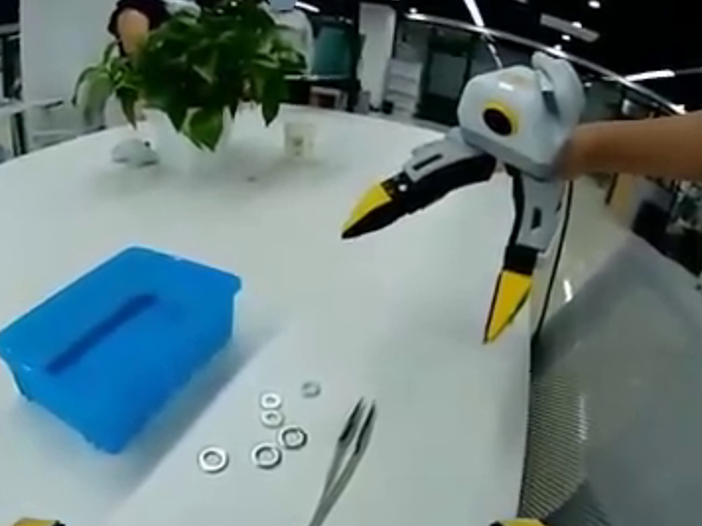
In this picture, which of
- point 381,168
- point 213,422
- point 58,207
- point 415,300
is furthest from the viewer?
point 381,168

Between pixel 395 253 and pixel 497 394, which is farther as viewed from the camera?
pixel 395 253

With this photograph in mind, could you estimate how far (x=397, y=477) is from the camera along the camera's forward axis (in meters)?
0.239

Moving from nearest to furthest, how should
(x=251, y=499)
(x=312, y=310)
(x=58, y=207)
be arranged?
1. (x=251, y=499)
2. (x=312, y=310)
3. (x=58, y=207)

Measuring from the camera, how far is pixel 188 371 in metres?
0.274

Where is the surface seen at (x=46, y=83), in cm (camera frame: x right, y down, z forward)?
(-227.8, -159.2, 244.0)

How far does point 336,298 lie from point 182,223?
249 mm

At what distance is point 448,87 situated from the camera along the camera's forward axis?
5.874 metres

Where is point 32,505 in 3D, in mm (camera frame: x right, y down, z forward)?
(-183, 136, 157)

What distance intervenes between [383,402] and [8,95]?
158.89 inches

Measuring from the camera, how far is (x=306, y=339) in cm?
34.9

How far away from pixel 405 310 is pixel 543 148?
223 millimetres

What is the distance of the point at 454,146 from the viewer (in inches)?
12.36

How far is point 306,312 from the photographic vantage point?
0.386 meters

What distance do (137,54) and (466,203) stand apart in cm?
67.2

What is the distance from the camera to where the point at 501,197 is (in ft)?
3.087

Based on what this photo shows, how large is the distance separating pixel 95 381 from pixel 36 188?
0.584m

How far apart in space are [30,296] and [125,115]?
1.462 ft

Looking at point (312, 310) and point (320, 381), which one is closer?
point (320, 381)

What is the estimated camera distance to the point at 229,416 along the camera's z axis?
0.258 meters

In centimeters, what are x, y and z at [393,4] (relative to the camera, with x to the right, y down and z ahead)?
(83.5, -400.7, 551.2)

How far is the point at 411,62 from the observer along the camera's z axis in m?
5.887

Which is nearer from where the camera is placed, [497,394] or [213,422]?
[213,422]
